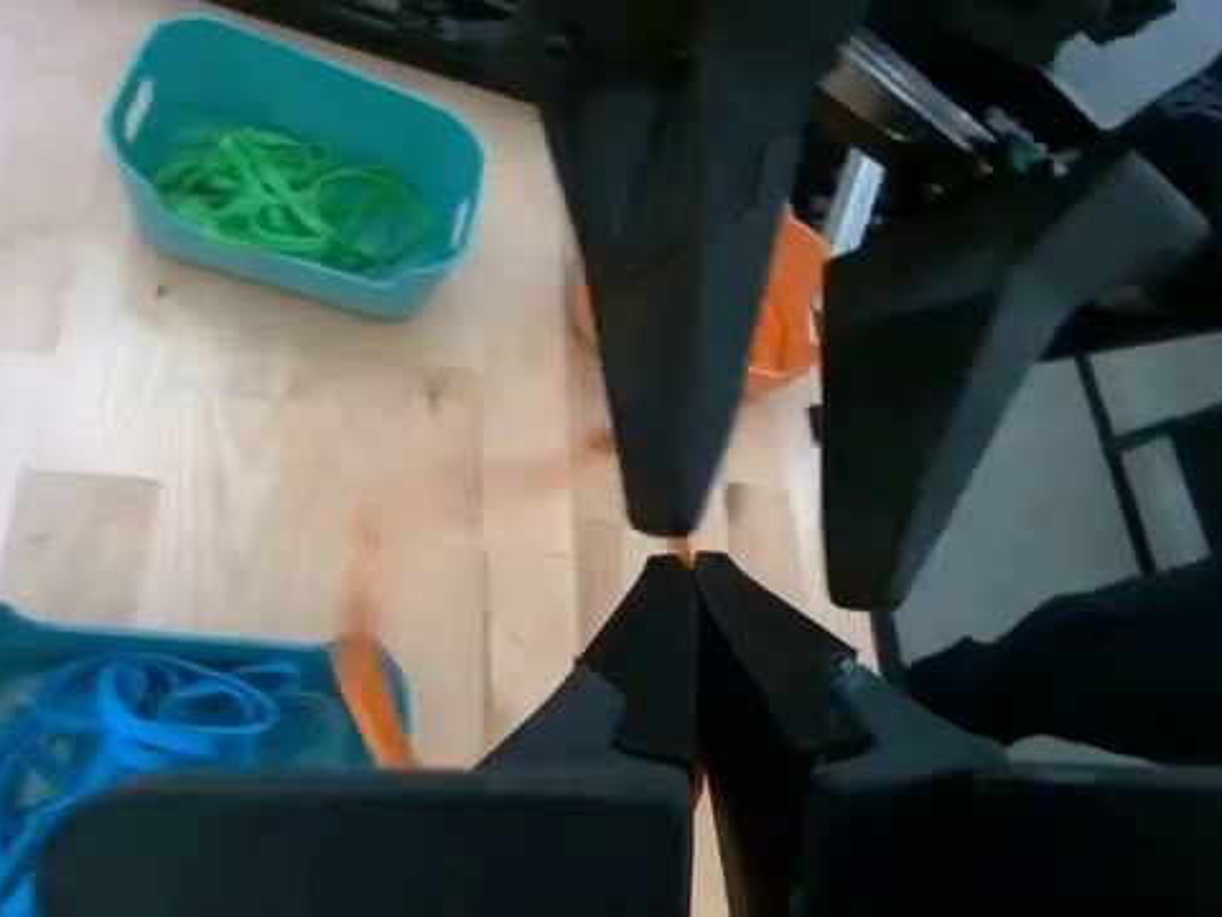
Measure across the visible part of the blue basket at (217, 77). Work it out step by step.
Real span ≈ 11.4 cm
Edges: (249, 279), (333, 63)
Span in the image = √((333 - 249)² + (279 - 63)²) = 232 px
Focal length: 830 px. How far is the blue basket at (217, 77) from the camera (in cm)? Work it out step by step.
Distance from the camera = focal length × real span / span in the image = 830 × 11.4 / 232 = 40.8 cm
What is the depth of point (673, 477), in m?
0.10
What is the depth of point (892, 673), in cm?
47.1
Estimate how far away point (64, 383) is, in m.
0.34
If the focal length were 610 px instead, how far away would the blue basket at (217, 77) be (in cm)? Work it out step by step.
Distance from the camera = focal length × real span / span in the image = 610 × 11.4 / 232 = 30.0 cm
